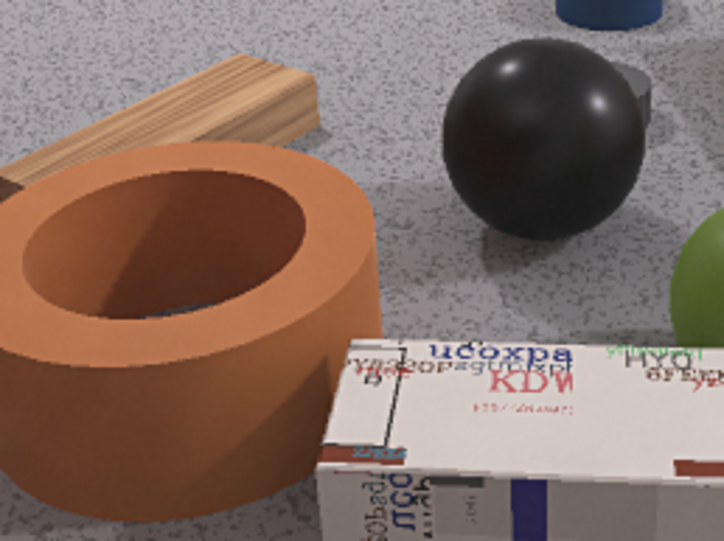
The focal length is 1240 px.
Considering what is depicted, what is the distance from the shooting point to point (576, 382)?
293mm

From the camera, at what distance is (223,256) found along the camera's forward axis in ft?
1.27

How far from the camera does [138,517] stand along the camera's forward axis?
0.32 metres

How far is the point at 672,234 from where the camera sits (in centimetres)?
41.3

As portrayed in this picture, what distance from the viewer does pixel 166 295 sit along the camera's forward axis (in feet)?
1.30

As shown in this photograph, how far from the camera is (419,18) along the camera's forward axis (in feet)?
1.94

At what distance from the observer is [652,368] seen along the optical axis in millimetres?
295

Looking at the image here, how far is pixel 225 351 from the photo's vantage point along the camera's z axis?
0.30 m
